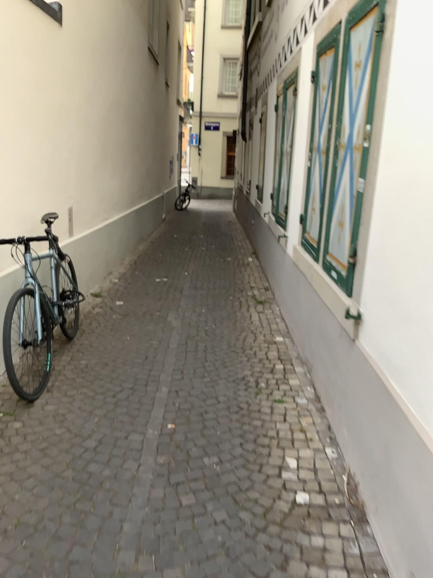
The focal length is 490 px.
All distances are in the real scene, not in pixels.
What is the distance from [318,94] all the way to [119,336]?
2483mm

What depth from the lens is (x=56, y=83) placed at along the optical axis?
13.4ft

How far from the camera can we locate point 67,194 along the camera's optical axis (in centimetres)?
448

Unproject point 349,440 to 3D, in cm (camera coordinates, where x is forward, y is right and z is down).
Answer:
(238, 65, 75)

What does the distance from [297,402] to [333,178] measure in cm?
141

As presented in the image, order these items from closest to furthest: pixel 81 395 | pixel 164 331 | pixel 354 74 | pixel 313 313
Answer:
1. pixel 354 74
2. pixel 81 395
3. pixel 313 313
4. pixel 164 331

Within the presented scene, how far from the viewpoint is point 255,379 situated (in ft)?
11.3

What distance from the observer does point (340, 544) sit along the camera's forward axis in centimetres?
194

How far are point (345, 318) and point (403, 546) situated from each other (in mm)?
1118

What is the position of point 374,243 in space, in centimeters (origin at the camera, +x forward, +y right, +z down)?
(219, 71, -20)

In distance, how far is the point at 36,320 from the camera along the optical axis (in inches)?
121

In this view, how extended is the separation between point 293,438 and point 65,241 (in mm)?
3003

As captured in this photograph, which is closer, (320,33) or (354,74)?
(354,74)

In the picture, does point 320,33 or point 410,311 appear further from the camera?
point 320,33

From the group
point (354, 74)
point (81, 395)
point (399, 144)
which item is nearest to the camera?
point (399, 144)

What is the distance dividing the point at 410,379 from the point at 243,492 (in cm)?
99

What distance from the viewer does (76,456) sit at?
2449mm

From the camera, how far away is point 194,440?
8.76 feet

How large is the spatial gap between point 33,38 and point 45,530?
10.8 feet

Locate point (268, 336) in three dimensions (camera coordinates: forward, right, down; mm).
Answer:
(4328, 454, 437)

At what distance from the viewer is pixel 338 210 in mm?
2852

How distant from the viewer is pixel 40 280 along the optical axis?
139 inches

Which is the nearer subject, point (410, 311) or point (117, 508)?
point (410, 311)
